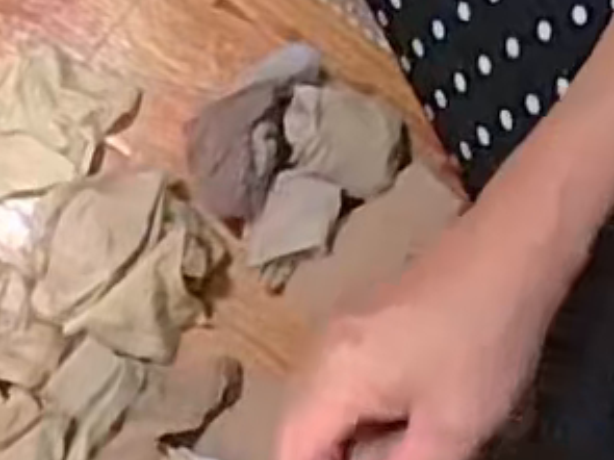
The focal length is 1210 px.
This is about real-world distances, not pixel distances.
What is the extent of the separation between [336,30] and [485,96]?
0.354 feet

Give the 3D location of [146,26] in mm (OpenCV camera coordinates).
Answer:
(-85, -108, 634)

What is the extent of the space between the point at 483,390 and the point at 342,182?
0.693 ft

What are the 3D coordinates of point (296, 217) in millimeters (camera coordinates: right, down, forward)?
(-5, -6, 581)

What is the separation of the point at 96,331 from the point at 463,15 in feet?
0.756

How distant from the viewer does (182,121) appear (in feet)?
2.038

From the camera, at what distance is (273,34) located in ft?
2.089

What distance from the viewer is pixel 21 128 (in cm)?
61.1

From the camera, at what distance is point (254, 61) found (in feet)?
2.063

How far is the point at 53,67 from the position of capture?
60.5 centimetres

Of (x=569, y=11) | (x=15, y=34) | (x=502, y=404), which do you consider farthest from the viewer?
(x=15, y=34)

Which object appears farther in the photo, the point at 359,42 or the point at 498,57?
the point at 359,42

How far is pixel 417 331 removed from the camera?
41.0 cm

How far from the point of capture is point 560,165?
42.4 centimetres

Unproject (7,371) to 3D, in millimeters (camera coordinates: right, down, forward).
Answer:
(-145, 69, 586)

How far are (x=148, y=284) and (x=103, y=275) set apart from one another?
2.2 centimetres

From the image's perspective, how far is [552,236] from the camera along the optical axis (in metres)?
0.409

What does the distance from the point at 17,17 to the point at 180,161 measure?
4.59 inches

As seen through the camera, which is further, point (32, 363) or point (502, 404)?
point (32, 363)

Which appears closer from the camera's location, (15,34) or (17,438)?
(17,438)

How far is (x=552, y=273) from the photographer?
40.8cm

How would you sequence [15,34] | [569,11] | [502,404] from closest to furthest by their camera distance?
[502,404]
[569,11]
[15,34]

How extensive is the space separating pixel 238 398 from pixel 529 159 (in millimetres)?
216
